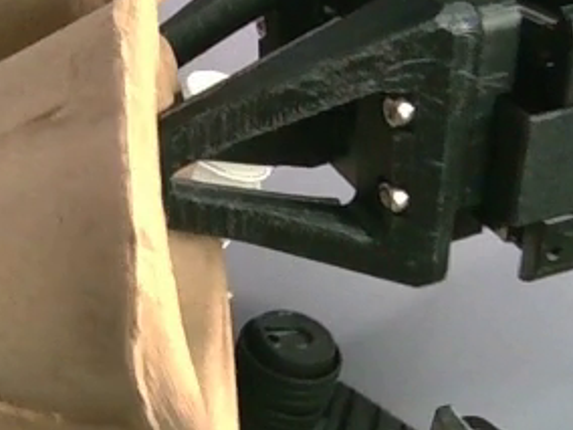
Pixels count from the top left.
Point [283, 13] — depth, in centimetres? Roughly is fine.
Approx. 21 cm
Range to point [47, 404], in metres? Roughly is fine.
Approx. 0.11 m
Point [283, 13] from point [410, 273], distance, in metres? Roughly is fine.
Approx. 0.08 m
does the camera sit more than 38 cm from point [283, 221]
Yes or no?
No
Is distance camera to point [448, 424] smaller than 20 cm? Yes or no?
Yes
